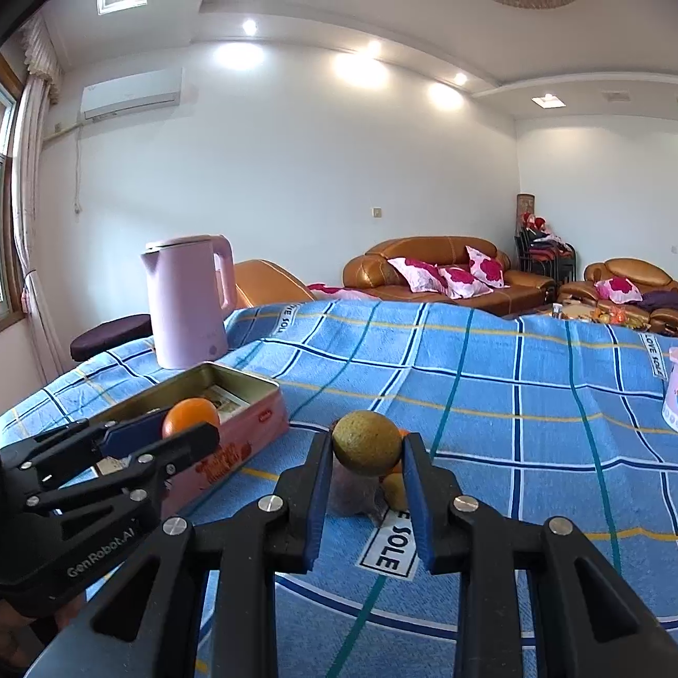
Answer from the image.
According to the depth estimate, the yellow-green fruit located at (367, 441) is 11cm from the camera.
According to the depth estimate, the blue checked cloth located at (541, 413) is 31cm from the camera.
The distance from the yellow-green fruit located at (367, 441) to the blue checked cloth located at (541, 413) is 28cm.
